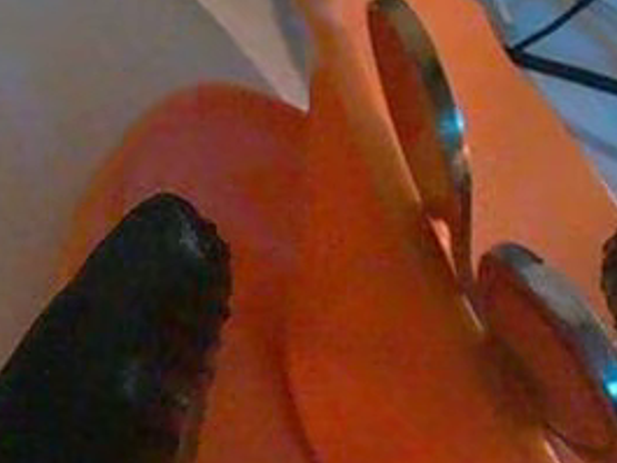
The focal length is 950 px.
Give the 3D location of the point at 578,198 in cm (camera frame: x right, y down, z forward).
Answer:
(7.9, -0.9, 27.3)

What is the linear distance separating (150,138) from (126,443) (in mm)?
117

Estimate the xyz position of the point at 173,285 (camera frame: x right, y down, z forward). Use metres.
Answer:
(-0.013, 0.005, 0.088)

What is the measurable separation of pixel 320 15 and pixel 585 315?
0.065 meters

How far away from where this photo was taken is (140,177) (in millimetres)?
175

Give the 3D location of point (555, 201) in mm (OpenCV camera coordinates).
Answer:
(71, -9, 268)

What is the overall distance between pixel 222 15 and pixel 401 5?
6.59 inches

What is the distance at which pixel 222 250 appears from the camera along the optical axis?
10.8cm

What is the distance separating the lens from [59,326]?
0.263 ft

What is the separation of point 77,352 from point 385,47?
0.073m

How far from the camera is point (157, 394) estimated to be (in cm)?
8.0

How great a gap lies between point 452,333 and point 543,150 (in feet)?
0.534

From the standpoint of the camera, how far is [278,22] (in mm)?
338

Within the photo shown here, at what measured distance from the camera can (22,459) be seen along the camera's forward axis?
68mm

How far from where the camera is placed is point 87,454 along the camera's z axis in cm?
6.9

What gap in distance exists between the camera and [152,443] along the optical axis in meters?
0.079

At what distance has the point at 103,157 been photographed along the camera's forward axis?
19.1 centimetres
